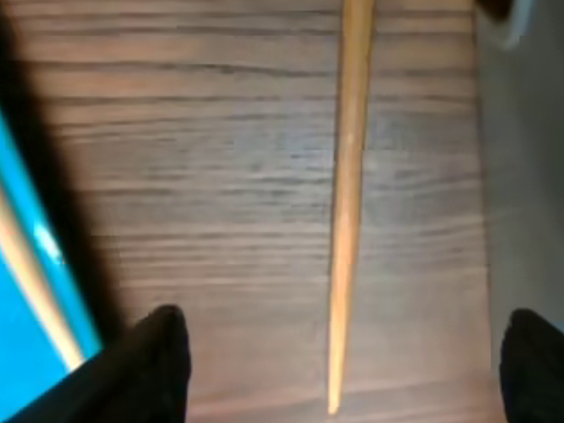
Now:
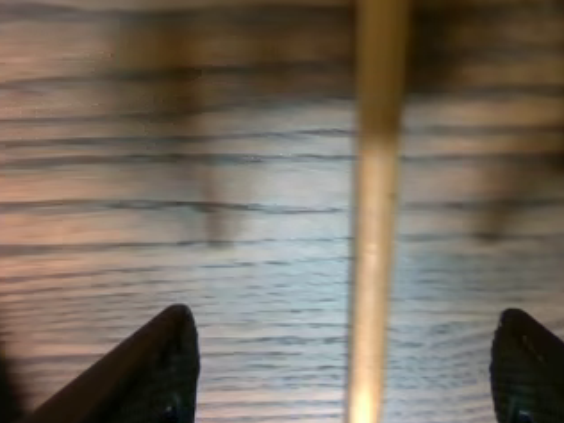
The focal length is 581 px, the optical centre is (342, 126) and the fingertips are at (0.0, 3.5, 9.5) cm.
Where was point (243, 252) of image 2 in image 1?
[256, 107]
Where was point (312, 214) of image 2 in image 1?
[307, 77]
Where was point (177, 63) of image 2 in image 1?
out of view
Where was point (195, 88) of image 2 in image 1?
out of view
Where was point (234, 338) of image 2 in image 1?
[248, 178]
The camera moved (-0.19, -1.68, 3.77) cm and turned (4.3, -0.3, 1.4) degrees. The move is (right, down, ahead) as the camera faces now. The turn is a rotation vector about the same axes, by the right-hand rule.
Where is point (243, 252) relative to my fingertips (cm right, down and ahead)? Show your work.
Match in image 1: (256, 107)
Lens distortion: small
Without the rotation = (256, 107) rotated by (-4.3, 0.3, -1.4) degrees = (259, 153)
Disparity in y = 153 - 252 = -99 px
Pixels from centre = 153 - 126 = 27 px
Depth = (focal length × move down - pixels from centre × move ahead) / disparity = (581 × (-1.68) - 27 × 3.77) / (-99) = (-976.08 - 101.79) / (-99) = -1077.87 / (-99) = 10.9 cm
Right of the camera = (x - centre x) × depth / focal length = (243 - 342) × 10.9 / 581 = -1.9 cm
Down from the camera = (y - centre y) × depth / focal length = (252 - 126) × 10.9 / 581 = 2.4 cm
From the fingertips = (right, down, depth) - fingertips = (-1.9, 2.4, 10.9) - (0.0, 3.5, 9.5) = (-1.9, -1.1, 1.4) cm
Between the fingers? no
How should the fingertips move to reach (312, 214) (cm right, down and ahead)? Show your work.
Match in image 1: (307, 77)
Lens distortion: small
Without the rotation = (307, 77) rotated by (-4.3, 0.3, -1.4) degrees = (310, 122)
Disparity in y = 122 - 214 = -92 px
Pixels from centre = 122 - 126 = -4 px
Depth = (focal length × move down - pixels from centre × move ahead) / disparity = (581 × (-1.68) - (-4) × 3.77) / (-92) = (-976.08 - (-15.08)) / (-92) = -961 / (-92) = 10.4 cm
Right of the camera = (x - centre x) × depth / focal length = (312 - 342) × 10.4 / 581 = -0.5 cm
Down from the camera = (y - centre y) × depth / focal length = (214 - 126) × 10.4 / 581 = 1.6 cm
From the fingertips = (right, down, depth) - fingertips = (-0.5, 1.6, 10.4) - (0.0, 3.5, 9.5) = (-0.5, -1.9, 0.9) cm
Between the fingers? no
